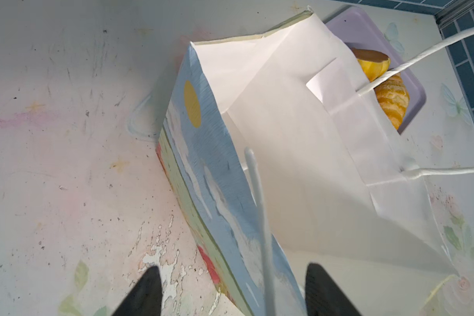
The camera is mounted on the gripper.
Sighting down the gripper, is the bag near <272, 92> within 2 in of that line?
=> Yes.
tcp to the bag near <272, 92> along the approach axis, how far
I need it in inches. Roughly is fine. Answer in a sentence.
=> The along-axis distance from the fingertips to the bag near <272, 92> works out to 7 in.
